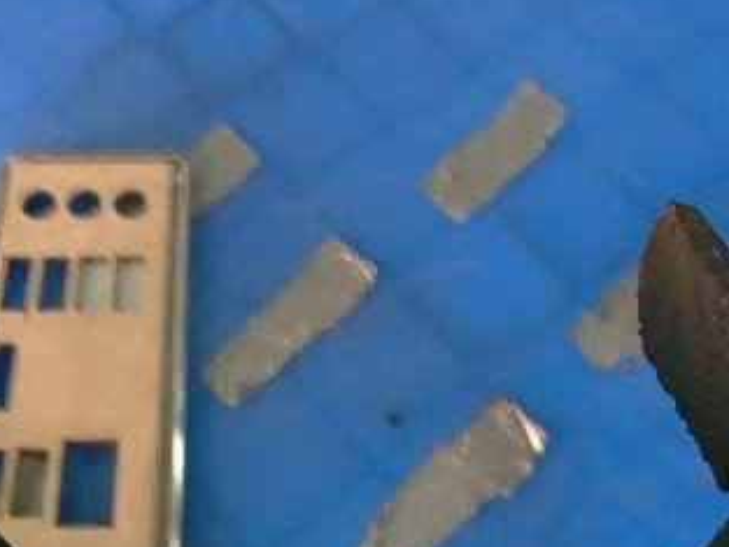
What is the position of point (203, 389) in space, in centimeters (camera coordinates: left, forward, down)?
(4.0, 24.8, 2.8)

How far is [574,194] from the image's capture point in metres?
0.284

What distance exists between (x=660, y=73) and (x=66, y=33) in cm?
18.5

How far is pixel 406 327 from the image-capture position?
0.849ft

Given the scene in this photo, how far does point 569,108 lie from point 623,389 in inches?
3.62

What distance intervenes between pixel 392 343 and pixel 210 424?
1.93 inches

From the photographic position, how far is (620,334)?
0.851 feet

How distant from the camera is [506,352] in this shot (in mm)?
255

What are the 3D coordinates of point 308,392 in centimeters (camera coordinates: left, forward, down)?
(1.4, 24.8, 2.8)

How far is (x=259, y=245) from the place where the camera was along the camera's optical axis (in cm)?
27.2

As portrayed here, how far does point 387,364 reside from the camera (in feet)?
0.830

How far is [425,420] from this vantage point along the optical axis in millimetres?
245

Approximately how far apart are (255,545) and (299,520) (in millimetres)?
11

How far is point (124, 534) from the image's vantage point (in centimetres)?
21.6

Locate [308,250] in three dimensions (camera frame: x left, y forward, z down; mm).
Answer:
(15, 271, -7)

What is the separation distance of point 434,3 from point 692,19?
0.081 meters

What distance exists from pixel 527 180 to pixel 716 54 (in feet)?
0.264

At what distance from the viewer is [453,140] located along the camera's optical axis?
11.53 inches
